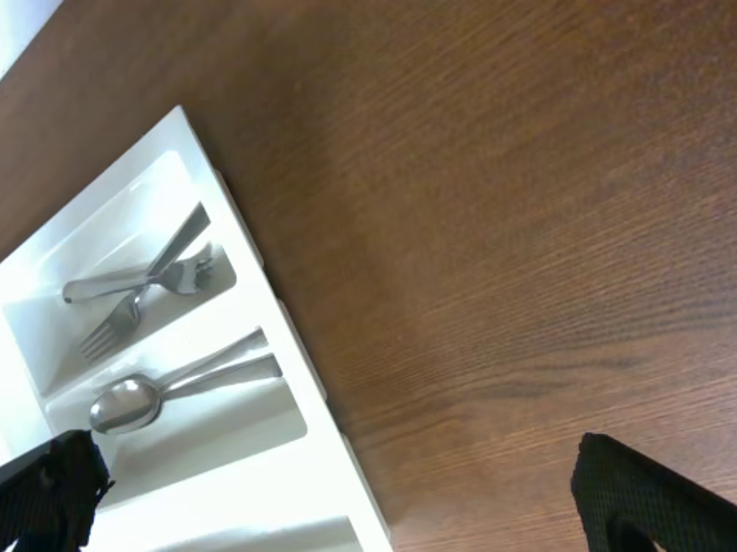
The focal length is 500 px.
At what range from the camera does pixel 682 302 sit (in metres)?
0.26

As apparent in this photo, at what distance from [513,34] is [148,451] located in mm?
407

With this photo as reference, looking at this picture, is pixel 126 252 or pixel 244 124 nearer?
pixel 244 124

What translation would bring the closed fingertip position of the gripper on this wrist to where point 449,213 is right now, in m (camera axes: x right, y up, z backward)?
(0.054, 0.071, -0.204)

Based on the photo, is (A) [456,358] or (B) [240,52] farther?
(B) [240,52]

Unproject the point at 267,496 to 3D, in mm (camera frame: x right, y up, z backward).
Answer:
(-77, -168, -375)

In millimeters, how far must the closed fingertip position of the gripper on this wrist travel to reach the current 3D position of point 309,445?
218

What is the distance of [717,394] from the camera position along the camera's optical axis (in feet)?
0.86

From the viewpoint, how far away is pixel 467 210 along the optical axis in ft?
0.97

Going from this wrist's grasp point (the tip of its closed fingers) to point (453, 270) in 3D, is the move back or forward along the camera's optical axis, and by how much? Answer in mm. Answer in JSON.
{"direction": "forward", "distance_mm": 208}

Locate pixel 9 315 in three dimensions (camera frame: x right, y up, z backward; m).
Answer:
(-0.306, -0.034, -0.402)

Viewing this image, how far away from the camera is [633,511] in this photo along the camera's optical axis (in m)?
0.08

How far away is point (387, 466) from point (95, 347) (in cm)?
26.6

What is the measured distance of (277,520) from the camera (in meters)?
0.37

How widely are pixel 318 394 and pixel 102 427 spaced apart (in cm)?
22.2

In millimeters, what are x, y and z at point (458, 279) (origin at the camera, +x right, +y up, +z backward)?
(53, -2, -303)

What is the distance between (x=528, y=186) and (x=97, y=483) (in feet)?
0.82

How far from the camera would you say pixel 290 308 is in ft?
1.14

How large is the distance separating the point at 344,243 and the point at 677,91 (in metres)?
0.19

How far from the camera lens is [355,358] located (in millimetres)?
335

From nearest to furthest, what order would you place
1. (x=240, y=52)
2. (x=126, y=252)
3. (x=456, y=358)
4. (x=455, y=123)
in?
(x=455, y=123) < (x=456, y=358) < (x=240, y=52) < (x=126, y=252)

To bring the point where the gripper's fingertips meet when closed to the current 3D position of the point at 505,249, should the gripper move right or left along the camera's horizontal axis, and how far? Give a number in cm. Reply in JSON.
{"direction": "right", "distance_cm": 8.5}

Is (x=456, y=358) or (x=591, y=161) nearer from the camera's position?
(x=591, y=161)

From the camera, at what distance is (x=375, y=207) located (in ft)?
1.03

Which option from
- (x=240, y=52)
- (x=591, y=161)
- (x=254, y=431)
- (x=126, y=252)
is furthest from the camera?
(x=126, y=252)

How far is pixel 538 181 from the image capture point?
0.28 metres
